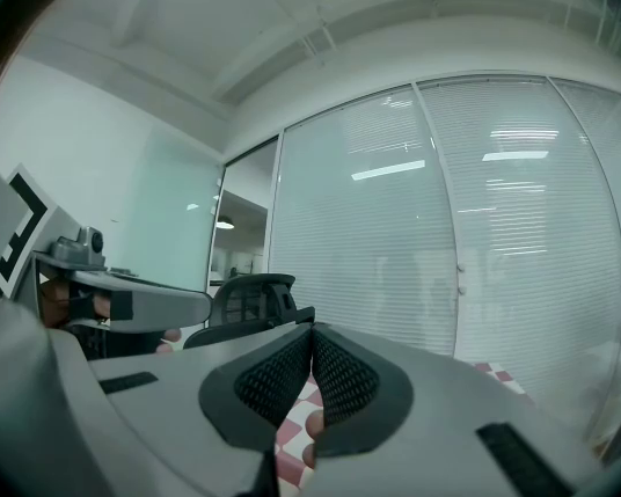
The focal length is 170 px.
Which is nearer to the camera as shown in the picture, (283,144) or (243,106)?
(283,144)

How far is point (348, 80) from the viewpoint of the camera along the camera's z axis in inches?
42.41

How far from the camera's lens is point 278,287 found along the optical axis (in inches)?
20.45

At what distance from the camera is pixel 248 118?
1.69 m

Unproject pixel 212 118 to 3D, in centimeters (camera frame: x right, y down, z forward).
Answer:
(-124.6, -159.8, 167.5)

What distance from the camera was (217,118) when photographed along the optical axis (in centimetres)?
173.4

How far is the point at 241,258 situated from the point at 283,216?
674mm

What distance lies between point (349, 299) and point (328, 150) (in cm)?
94.9

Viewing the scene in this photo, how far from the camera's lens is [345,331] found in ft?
0.33

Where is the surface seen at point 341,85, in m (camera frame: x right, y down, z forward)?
(0.258, -1.383, 1.106)

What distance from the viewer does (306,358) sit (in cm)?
10.5

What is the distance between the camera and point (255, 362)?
66 mm

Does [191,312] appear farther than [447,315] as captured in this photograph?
No

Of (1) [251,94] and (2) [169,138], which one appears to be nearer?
(2) [169,138]

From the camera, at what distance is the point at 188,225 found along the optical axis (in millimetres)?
1494

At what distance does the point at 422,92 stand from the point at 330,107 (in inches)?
26.61

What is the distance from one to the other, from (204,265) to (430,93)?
7.805 ft

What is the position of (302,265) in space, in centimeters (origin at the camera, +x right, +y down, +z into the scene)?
(-4.5, 10.3, 102.9)

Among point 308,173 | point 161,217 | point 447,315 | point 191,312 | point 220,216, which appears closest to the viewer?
point 191,312

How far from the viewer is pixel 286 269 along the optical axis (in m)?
1.08

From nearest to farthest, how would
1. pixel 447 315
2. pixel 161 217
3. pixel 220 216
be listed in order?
pixel 447 315
pixel 161 217
pixel 220 216

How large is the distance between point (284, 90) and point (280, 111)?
386 mm

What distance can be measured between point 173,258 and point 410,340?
185.9 centimetres
